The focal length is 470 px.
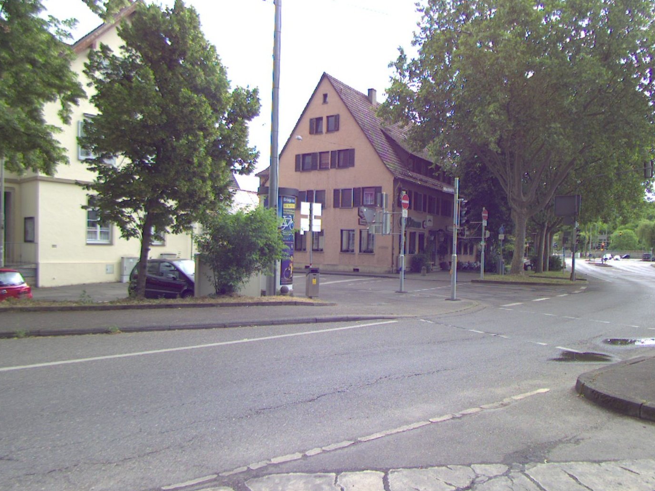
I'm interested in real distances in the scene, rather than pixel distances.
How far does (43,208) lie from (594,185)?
129 ft

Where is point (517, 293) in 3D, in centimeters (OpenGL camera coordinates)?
(748, -183, -1816)

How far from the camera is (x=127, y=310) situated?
9.65 m

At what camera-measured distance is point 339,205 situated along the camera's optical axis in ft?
114

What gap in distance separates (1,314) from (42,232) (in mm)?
13941

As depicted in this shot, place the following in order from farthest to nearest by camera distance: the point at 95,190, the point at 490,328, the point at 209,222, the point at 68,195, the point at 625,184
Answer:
the point at 625,184, the point at 68,195, the point at 209,222, the point at 95,190, the point at 490,328

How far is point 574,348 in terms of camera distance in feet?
25.6

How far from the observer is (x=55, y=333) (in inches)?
303

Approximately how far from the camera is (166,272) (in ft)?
51.5

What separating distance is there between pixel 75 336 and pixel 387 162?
91.0 feet

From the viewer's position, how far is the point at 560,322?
10454 millimetres

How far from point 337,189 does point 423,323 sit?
83.6 ft

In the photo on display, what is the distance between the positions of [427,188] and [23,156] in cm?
2897

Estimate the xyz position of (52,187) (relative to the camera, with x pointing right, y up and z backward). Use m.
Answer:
(-12.14, 2.45, -21.13)

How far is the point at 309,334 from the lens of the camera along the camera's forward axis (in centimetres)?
837

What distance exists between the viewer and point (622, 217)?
165ft

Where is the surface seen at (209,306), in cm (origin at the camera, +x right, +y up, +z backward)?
(-261, -131, -1047)

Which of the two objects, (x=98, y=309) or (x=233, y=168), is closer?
(x=98, y=309)

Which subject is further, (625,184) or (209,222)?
(625,184)

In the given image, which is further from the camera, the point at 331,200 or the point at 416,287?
the point at 331,200

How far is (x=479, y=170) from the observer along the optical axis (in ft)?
118

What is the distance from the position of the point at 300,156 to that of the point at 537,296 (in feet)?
78.6

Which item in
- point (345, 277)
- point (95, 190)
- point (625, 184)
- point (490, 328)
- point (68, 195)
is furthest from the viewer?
point (625, 184)
